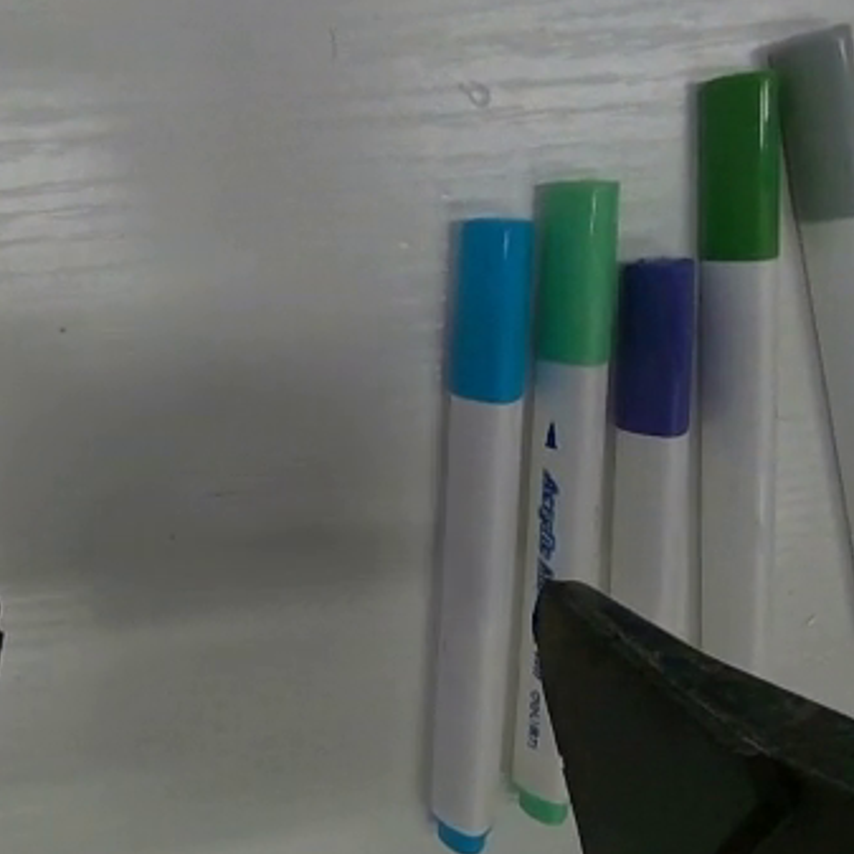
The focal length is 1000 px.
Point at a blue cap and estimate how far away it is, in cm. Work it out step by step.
Pixel: (655, 361)
Edge pixels: (649, 433), (660, 259)
Size in the image = √((660 − 649)² + (433 − 259)²) = 174 px
Actual size ≈ 3.0 cm
Depth = focal length × actual size / size in the image = 1000 × 3.0 / 174 = 17.2 cm
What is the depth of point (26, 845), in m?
0.20
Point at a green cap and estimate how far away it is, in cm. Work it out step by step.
Pixel: (738, 120)
Edge pixels: (738, 74), (738, 259)
Size in the image = 259 − 74 = 185 px
Actual size ≈ 3.0 cm
Depth = focal length × actual size / size in the image = 1000 × 3.0 / 185 = 16.2 cm
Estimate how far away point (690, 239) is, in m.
0.17
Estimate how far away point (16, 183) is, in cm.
16.1
